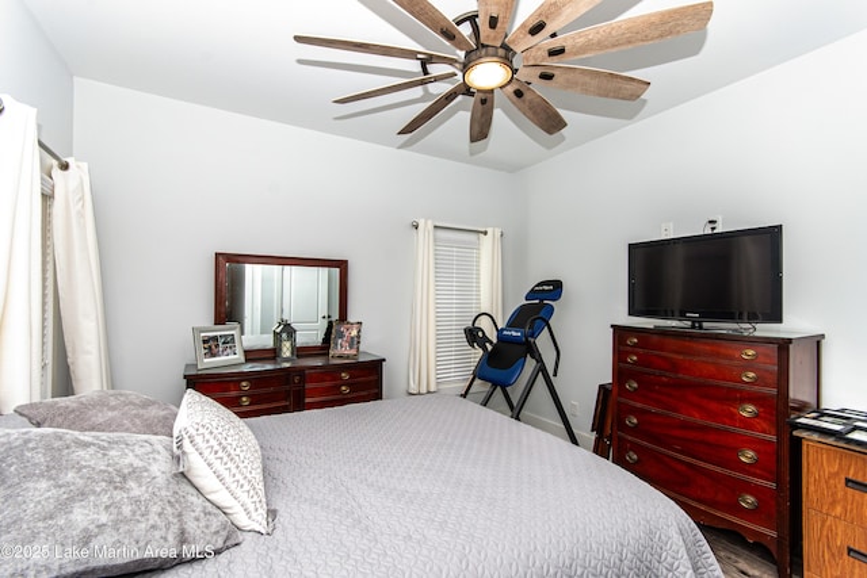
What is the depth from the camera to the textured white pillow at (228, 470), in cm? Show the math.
Edge pixels: (174, 419), (273, 518)
Physical size across the line of sight ≈ 37.2 cm
Size in pixels = √((273 − 174)² + (518 − 419)²) = 140 px
Focal length ≈ 400 px
Distance from the camera = focal length × physical size ÷ size in pixels = 400 × 37.2 ÷ 140 = 106.3 cm
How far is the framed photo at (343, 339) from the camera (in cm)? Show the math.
Edge pixels: (345, 321), (345, 358)
Physical size across the line of sight ≈ 29.7 cm
Size in pixels = 358 − 321 = 37 px
Distance from the camera = focal length × physical size ÷ size in pixels = 400 × 29.7 ÷ 37 = 321.1 cm
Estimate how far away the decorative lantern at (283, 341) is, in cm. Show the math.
Edge pixels: (285, 318), (284, 360)
Physical size across the line of sight ≈ 31.7 cm
Size in pixels = √((285 − 284)² + (360 − 318)²) = 42 px
Distance from the camera = focal length × physical size ÷ size in pixels = 400 × 31.7 ÷ 42 = 301.9 cm
